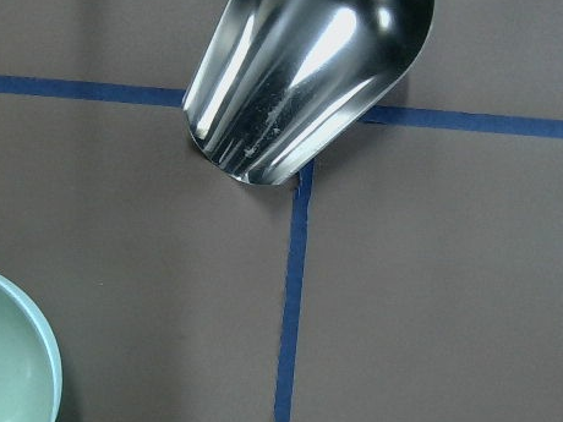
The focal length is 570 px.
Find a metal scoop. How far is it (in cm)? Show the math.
Position in the image: (311, 43)
Endpoints: (221, 16), (382, 96)
Size in the image = sqrt((382 - 221)^2 + (96 - 16)^2) = 180 px
Actual size: about 9.5 cm
Distance = focal length * actual size / size in the image = 570 * 9.5 / 180 = 30.1 cm
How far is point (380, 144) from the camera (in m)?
0.328
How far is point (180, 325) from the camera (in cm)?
33.9
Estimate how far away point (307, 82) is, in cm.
30.7
